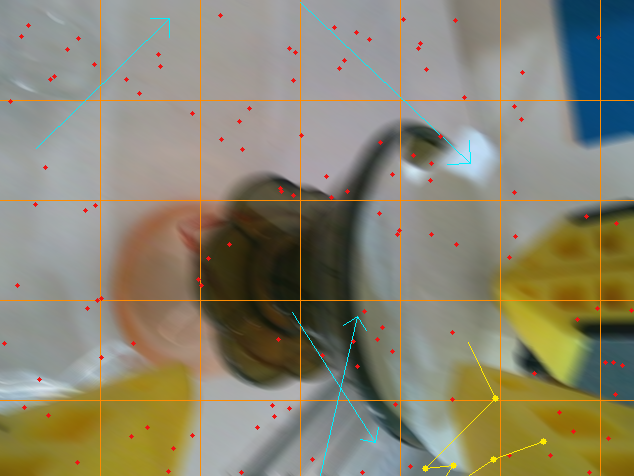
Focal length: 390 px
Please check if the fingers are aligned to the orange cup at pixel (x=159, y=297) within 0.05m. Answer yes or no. No
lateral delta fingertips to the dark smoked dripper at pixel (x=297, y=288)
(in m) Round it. Left 0.01m
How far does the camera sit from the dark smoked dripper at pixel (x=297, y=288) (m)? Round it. 0.14m
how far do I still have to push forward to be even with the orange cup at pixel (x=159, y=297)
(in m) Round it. 0.12m
